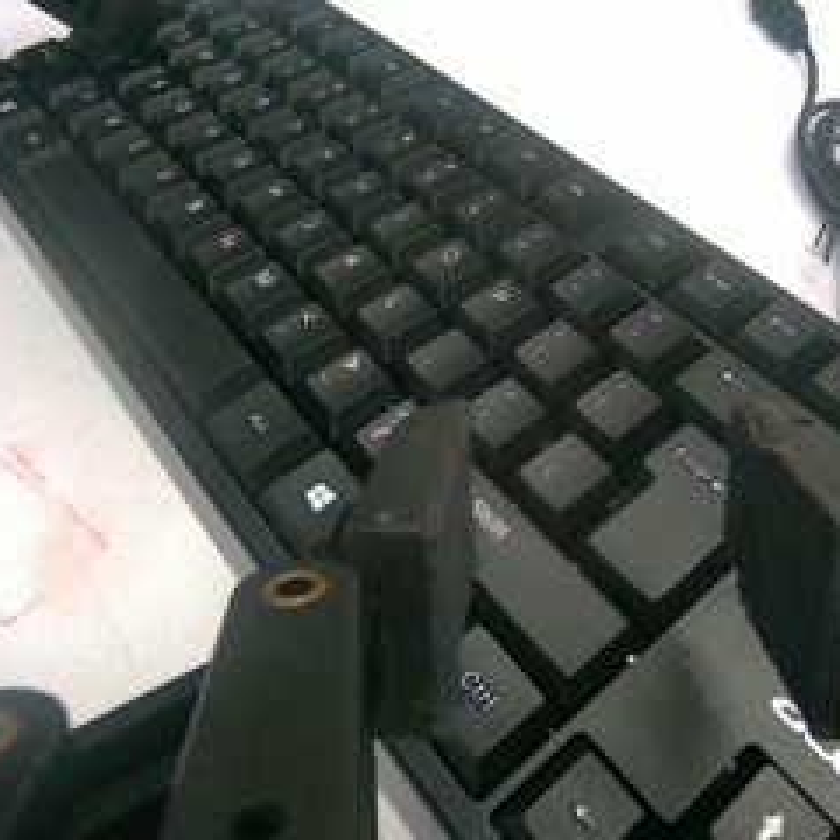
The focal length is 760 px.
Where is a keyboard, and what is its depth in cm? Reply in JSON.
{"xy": [341, 257], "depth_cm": 18.3}
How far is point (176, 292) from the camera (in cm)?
18.1
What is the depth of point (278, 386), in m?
0.17
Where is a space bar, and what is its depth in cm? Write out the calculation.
Location: (204, 362)
Opposite edges: (108, 303), (164, 260)
Size in the image = √((164 - 108)² + (303 - 260)²) = 71 px
Physical size ≈ 1.6 cm
Distance = focal length × physical size / size in the image = 760 × 1.6 / 71 = 17.1 cm
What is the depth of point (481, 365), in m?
0.16
